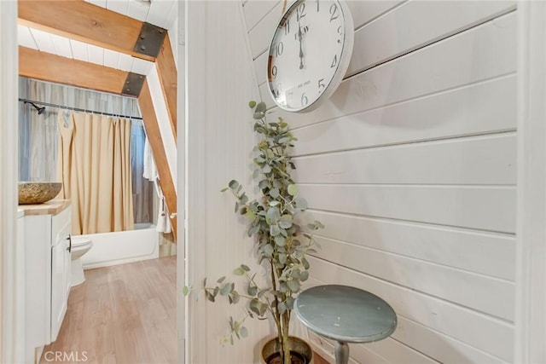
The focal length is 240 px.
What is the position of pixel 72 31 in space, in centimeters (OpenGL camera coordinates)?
(-128, 95, -154)

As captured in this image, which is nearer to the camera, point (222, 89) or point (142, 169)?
point (222, 89)

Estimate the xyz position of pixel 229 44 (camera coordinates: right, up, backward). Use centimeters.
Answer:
(-20, 64, -113)

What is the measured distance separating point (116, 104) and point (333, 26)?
3736 mm

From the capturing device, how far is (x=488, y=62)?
1.65 ft

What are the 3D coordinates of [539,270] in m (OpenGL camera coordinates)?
(0.44, -0.15, -0.40)

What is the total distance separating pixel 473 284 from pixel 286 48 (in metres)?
0.88

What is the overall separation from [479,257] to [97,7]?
231 cm

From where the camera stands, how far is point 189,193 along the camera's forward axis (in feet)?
3.40

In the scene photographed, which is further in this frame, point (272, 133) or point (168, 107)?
point (168, 107)

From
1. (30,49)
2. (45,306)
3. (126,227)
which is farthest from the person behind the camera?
(126,227)

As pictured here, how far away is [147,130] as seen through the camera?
98.9 inches

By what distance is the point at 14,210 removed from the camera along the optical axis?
0.83 m

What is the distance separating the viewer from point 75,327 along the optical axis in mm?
1790

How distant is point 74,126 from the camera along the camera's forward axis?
10.2ft

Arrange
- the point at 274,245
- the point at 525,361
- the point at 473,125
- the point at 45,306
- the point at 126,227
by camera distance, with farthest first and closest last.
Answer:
the point at 126,227, the point at 45,306, the point at 274,245, the point at 473,125, the point at 525,361

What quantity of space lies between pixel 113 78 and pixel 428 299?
3.20 metres

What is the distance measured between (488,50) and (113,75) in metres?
3.11

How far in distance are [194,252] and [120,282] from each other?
2.13 meters

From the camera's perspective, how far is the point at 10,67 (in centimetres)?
80

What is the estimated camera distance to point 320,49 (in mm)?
736

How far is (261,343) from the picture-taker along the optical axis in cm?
121
